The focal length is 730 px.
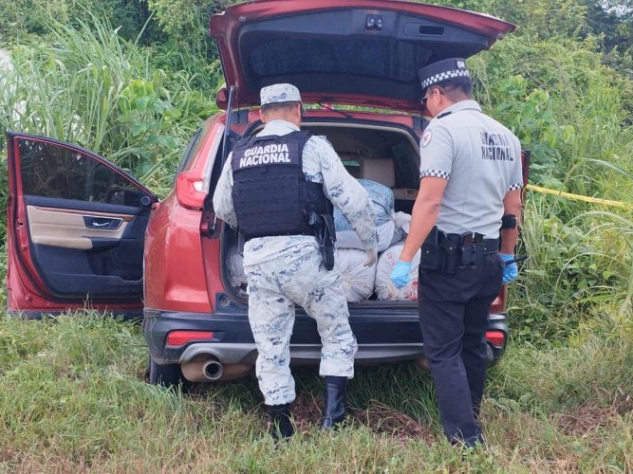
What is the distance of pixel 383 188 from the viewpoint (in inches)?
156

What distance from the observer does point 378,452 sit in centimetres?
278

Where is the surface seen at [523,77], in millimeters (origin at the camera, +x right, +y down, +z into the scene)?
(2231, -1725, 7949)

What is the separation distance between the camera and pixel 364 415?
3.48 metres

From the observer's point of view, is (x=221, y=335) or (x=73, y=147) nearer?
(x=221, y=335)

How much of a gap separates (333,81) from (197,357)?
62.9 inches

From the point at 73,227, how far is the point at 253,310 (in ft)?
5.36

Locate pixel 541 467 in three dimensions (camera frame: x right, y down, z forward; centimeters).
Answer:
(83, 85, 273)

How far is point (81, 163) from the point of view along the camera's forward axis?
165 inches

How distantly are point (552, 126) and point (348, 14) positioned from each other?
382 centimetres

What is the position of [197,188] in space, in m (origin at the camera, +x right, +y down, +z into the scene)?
(-0.53, -0.22, 3.24)

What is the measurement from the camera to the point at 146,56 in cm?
762

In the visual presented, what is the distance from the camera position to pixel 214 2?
29.1 feet

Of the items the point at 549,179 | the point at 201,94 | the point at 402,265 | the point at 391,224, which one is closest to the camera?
the point at 402,265

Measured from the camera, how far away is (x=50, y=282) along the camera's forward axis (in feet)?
13.5

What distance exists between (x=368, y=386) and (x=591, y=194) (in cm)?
330

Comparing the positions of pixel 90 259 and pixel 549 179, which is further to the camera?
pixel 549 179

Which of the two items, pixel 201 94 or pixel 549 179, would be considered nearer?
pixel 549 179

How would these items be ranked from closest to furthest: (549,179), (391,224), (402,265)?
1. (402,265)
2. (391,224)
3. (549,179)

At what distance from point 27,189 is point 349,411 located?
6.97 feet

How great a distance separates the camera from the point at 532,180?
6033 mm

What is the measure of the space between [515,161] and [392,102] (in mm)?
1025

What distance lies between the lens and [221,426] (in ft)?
10.4
